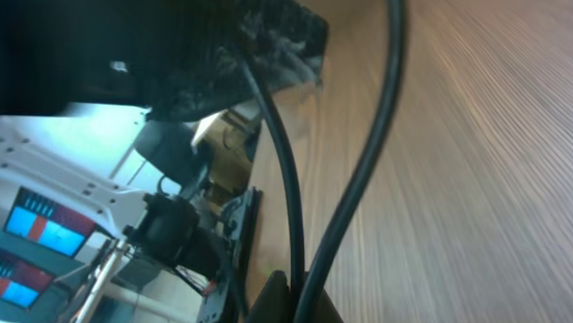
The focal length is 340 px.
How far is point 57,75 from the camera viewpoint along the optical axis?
11.1cm

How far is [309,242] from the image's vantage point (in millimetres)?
401

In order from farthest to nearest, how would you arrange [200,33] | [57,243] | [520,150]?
[57,243] > [520,150] > [200,33]

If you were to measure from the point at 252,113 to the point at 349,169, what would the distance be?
7.051 ft

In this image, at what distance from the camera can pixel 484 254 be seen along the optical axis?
22.5 cm

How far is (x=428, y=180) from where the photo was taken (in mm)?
302

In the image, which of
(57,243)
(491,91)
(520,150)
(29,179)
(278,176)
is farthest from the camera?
(57,243)

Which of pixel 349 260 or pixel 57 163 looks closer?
pixel 349 260

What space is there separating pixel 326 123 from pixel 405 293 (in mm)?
334

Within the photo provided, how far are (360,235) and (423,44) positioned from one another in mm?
272

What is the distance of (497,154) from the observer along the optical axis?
25.9 cm

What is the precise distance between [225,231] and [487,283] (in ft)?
1.326

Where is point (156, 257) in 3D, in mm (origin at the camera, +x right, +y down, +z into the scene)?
(-164, 121, 429)

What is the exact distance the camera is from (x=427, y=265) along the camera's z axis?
25.6cm

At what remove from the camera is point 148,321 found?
1516 millimetres

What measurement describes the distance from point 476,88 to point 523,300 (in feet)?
0.658

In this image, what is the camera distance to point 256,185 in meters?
0.648

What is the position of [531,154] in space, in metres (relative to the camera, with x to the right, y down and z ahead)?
(0.177, -0.005, 0.236)

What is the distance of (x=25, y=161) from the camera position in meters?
0.384

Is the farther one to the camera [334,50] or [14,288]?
[14,288]

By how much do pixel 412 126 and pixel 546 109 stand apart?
13.1cm

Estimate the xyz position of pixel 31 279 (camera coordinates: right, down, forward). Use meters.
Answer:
(-1.213, 0.565, 1.620)

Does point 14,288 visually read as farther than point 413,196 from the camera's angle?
Yes
